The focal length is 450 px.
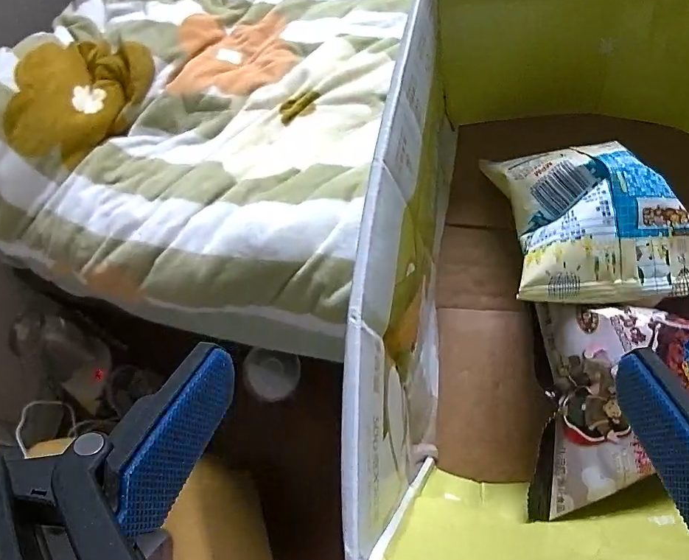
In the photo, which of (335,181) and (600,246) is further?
(335,181)

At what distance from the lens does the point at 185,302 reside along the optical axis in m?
0.55

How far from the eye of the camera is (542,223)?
217 millimetres

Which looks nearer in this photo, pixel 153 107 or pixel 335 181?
pixel 335 181

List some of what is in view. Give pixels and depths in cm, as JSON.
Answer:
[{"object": "cardboard box", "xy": [603, 49], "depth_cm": 24.4}]

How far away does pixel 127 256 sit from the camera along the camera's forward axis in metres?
0.56

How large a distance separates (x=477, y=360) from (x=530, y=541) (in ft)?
0.39

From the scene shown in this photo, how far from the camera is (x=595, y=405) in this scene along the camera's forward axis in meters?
0.18

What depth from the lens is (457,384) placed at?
0.25 meters

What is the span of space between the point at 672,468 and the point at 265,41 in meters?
0.80

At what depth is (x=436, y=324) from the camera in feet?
0.87

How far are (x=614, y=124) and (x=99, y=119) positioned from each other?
0.73 meters

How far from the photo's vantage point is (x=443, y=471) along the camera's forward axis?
23.3 cm

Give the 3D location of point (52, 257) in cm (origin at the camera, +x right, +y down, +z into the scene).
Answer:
(-47.1, -2.0, 60.9)

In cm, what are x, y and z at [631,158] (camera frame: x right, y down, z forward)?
(15.2, -6.3, 19.9)

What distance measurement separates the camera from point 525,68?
271 millimetres

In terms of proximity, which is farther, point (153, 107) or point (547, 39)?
point (153, 107)

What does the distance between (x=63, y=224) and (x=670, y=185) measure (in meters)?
0.76
